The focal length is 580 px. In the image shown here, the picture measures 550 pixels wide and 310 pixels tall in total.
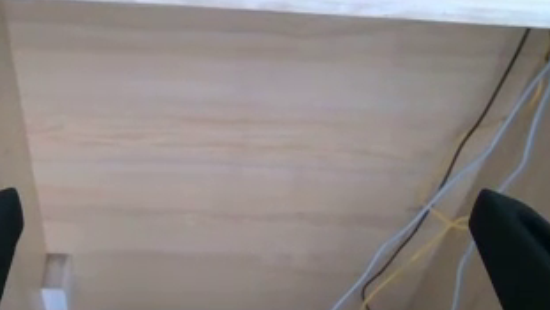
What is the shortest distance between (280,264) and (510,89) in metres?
0.475

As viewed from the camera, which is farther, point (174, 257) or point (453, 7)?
point (174, 257)

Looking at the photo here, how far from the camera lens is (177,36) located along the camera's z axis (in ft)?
2.592

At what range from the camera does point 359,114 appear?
0.912m

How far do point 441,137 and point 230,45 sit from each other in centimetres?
36.6

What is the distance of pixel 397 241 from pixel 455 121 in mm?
255

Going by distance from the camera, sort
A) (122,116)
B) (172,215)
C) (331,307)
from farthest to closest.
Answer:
(331,307) → (172,215) → (122,116)

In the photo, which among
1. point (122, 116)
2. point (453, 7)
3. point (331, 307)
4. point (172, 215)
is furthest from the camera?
point (331, 307)

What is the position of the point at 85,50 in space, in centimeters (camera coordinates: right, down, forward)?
(-24.7, -13.4, 78.1)

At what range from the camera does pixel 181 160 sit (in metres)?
0.917

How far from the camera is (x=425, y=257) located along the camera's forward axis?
1.129 m

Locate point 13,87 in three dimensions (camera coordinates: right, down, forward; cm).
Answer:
(-34.3, -8.8, 77.0)

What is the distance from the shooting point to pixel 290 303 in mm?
1182

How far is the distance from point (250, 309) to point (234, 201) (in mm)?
303

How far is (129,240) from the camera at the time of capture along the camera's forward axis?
3.304 feet

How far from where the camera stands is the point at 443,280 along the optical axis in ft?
3.600

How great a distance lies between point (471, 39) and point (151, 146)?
0.467 meters

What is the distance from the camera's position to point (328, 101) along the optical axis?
0.890m

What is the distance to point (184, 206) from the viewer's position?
975mm

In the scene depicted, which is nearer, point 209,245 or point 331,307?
point 209,245

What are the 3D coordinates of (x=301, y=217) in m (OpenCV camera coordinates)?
(0.044, 0.109, 1.029)

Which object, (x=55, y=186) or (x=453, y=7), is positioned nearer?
(x=453, y=7)

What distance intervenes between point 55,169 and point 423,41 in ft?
1.826
